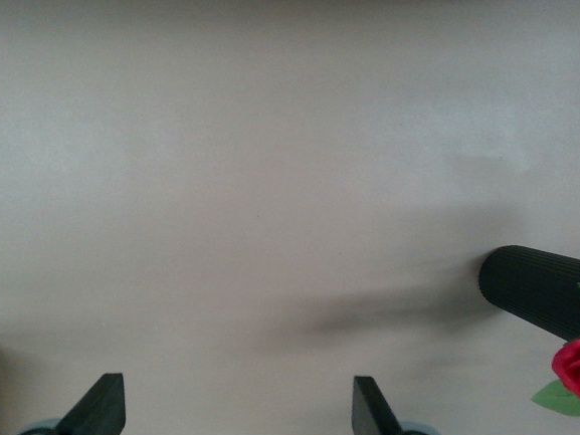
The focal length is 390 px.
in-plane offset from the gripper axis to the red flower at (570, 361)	right: 0.233 m; down: 0.040 m
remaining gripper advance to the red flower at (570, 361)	0.112 m
